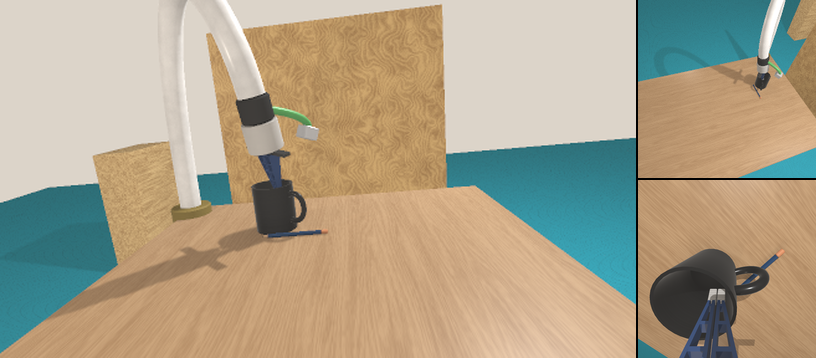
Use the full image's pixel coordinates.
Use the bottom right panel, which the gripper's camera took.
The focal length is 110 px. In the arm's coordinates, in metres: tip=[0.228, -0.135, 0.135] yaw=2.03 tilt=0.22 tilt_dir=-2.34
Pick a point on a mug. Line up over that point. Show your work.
Mug: pixel (693, 287)
Going straight down, the gripper lands at: (723, 271)
Error right in the image ~ -0.047 m
Error up in the image ~ -0.025 m
Image right, in the arm's axes = (cos(yaw), sin(yaw)) = (cos(2.03), sin(2.03)) = (-0.443, 0.896)
Image up, in the arm's axes = (-sin(yaw), cos(yaw)) = (-0.896, -0.443)
Move = error right * image right + error up * image up = -0.047 * (-0.443, 0.896) + (-0.025) * (-0.896, -0.443) = (0.043, -0.031) m
Target = tip + move = (0.228, -0.135) + (0.043, -0.031) = (0.271, -0.166) m
Length of the move = sqrt(0.043**2 + (-0.031)**2) = 0.053 m
Already lined up (within 0.02 m)? 0.053 >= 0.02, so no
